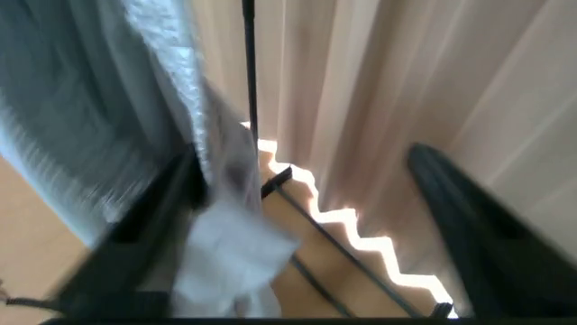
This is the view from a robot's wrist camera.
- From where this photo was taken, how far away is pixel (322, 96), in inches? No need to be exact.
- 31 in
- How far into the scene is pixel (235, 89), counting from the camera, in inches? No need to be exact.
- 45 in
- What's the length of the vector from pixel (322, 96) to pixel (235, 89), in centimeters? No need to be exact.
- 49 cm
